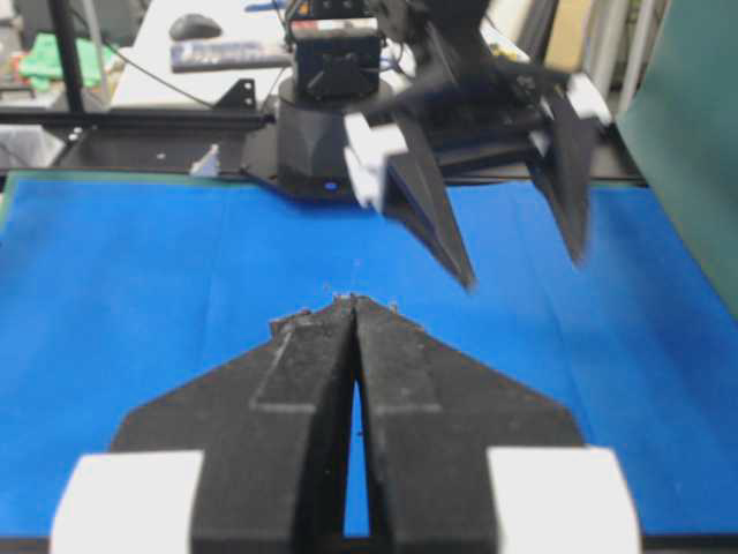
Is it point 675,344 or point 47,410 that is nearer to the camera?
point 47,410

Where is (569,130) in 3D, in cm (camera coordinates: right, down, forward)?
(9.7, -7.4, 35.4)

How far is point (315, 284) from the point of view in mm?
648

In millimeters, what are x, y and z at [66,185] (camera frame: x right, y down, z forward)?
(-310, -107, 778)

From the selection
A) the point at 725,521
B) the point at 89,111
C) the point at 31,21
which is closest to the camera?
the point at 725,521

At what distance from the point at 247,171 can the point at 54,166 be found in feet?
0.70

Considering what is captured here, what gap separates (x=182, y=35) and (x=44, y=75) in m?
1.55

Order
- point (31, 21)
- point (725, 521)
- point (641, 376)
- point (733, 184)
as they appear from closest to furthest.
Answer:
point (725, 521)
point (641, 376)
point (733, 184)
point (31, 21)

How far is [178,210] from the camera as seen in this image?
2.436ft

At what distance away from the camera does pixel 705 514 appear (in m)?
0.46

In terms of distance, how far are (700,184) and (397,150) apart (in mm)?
486

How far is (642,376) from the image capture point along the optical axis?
1.849 ft

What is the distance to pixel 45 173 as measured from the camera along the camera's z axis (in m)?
0.80

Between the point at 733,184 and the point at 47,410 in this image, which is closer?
the point at 47,410

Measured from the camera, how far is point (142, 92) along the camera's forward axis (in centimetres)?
108.5

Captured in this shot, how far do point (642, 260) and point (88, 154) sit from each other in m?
0.60

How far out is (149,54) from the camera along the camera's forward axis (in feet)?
4.11

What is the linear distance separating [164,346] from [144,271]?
0.357ft

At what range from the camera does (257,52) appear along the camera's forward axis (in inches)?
48.78

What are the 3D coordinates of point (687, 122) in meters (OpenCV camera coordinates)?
(0.330, -0.168, 0.764)

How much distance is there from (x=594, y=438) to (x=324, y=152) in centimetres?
40.1

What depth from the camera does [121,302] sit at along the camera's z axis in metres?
0.62

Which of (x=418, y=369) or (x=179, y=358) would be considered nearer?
(x=418, y=369)
